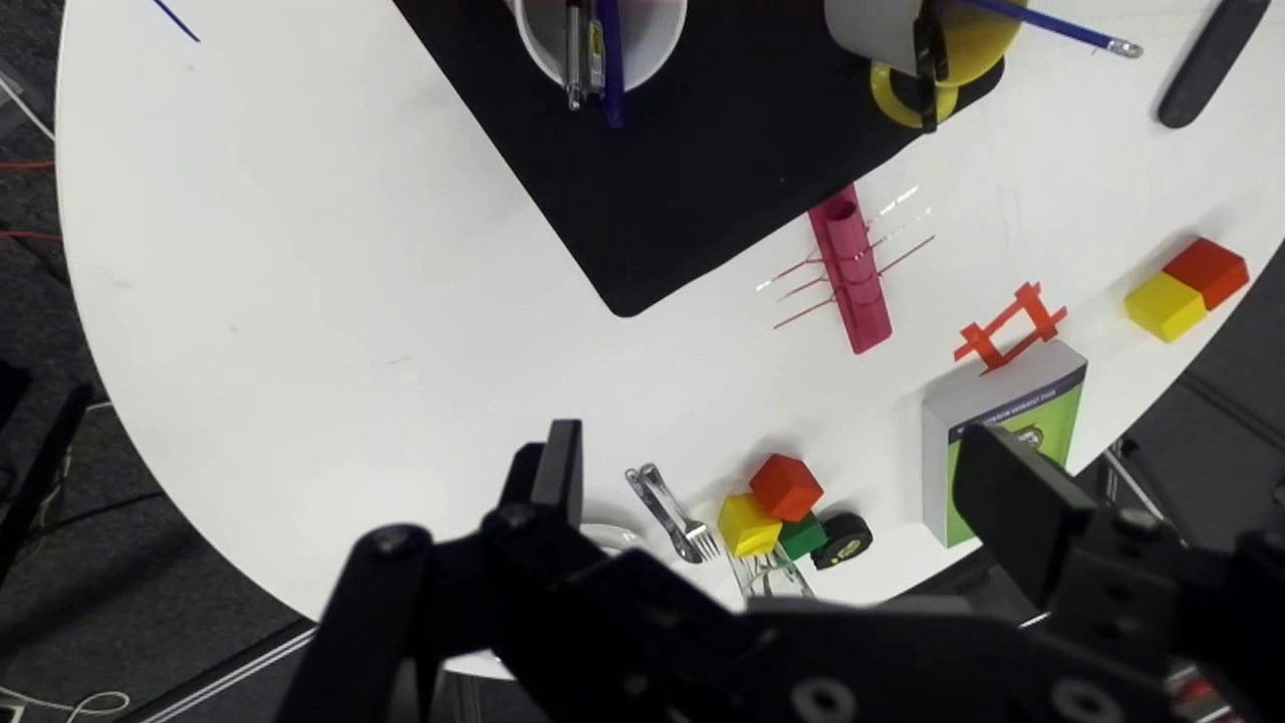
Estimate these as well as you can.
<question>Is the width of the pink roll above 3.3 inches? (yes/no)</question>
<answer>No</answer>
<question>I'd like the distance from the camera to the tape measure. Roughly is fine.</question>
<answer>Approximately 33 inches.</answer>
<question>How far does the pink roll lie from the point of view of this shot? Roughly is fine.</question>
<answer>About 23 inches.</answer>
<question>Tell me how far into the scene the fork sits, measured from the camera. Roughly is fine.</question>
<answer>Close to 30 inches.</answer>
